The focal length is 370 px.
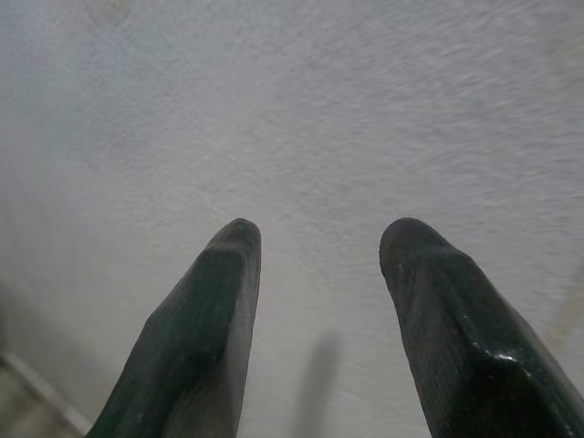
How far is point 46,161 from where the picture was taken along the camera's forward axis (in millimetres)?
253

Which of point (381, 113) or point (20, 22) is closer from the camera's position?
point (381, 113)

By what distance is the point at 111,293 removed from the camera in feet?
0.97

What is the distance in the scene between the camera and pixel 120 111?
0.602ft

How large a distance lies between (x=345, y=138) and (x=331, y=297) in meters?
0.07

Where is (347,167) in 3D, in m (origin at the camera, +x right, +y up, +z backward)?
(0.020, 0.017, -0.132)

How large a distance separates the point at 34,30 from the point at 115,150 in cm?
7.1

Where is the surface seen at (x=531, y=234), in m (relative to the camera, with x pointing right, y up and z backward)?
(0.073, -0.006, -0.111)

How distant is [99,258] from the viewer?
27.9 cm

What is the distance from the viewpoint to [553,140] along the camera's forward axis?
9.8cm

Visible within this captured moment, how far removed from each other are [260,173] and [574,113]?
0.343ft

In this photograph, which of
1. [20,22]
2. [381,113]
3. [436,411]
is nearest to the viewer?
[436,411]

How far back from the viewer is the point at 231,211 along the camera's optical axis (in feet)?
0.57

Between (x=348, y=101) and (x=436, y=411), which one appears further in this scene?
(x=348, y=101)

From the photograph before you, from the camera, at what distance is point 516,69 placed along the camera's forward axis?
95mm

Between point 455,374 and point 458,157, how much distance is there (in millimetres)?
71

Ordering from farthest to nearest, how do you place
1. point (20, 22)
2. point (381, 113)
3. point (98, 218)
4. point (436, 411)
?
point (98, 218)
point (20, 22)
point (381, 113)
point (436, 411)

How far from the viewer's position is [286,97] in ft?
0.43

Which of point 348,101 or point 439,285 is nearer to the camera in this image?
point 439,285

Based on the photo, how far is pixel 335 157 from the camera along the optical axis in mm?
133

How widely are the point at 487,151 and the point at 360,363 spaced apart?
0.367 feet

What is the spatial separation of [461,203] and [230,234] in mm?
76

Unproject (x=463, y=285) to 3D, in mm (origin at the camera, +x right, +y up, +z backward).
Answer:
(31, -12, -65)
